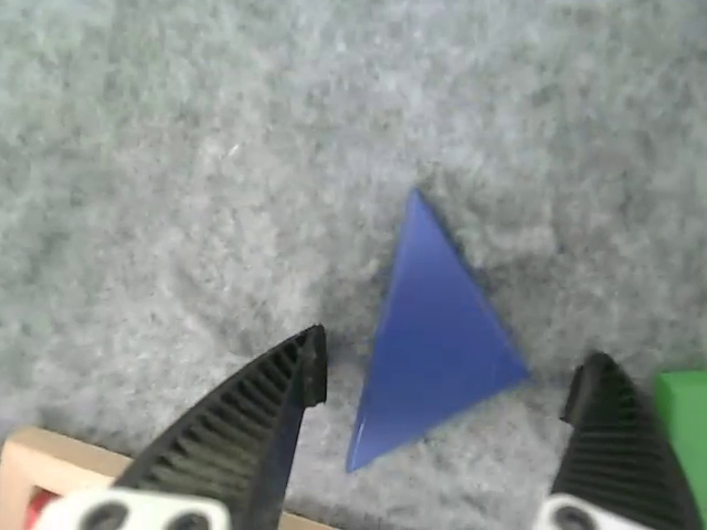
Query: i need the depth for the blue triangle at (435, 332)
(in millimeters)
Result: 112 millimeters.
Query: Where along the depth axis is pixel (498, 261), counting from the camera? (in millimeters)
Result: Maybe 111 millimeters.
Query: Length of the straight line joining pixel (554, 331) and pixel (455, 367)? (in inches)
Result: Roughly 1 inch in a straight line.
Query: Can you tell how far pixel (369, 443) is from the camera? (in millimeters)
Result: That's 119 millimeters.
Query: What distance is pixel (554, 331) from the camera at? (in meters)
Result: I'd say 0.11 meters.
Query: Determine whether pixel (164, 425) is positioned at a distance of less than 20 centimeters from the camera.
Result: Yep.
